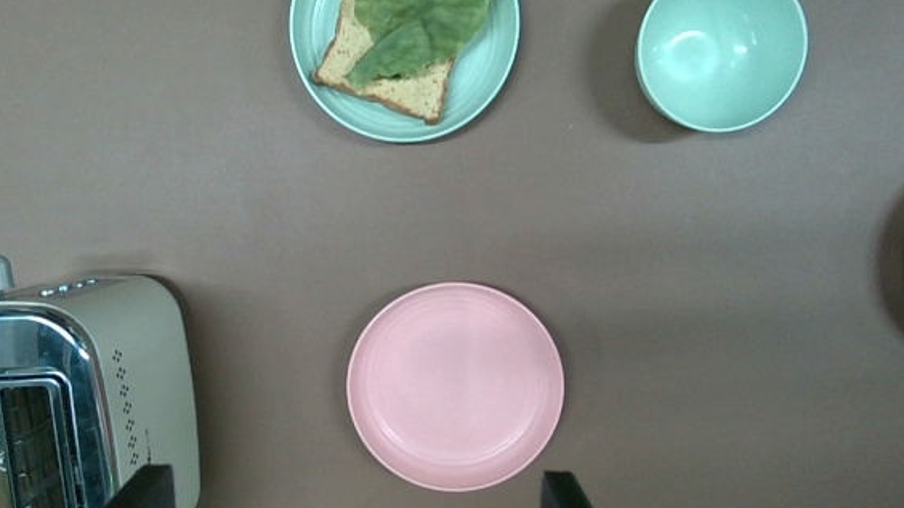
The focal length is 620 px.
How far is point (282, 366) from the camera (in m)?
0.60
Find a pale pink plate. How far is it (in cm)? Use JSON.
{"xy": [457, 385], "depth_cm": 59.1}
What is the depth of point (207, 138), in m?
0.57
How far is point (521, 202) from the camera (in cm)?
57.1
